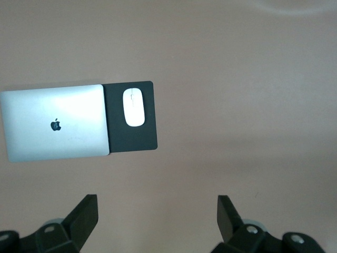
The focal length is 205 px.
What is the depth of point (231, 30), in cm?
60.9
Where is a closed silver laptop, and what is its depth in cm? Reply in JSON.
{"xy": [53, 124], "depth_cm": 59.9}
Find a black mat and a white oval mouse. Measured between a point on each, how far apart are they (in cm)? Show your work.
Black mat: pixel (132, 139), depth ≈ 62.1 cm
White oval mouse: pixel (134, 107), depth ≈ 60.8 cm
Gap in the image plane ≈ 9.7 cm
Depth gap = 62.1 − 60.8 = 1.3 cm
Straight-line distance = √(gap in the image plane² + depth gap²) = √(9.7² + 1.3²) = 9.8 cm
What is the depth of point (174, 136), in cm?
62.6
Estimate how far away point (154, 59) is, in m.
0.61
